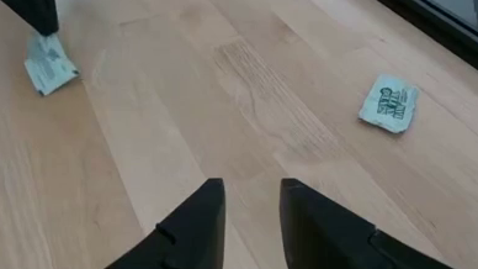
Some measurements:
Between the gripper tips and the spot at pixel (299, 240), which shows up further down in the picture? the spot at pixel (299, 240)
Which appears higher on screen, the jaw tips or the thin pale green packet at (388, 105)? the thin pale green packet at (388, 105)
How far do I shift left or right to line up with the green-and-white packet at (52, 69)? 0.133 m to the left
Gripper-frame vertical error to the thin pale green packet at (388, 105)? 0.032 m down
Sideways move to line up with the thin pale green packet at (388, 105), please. 0.119 m to the right
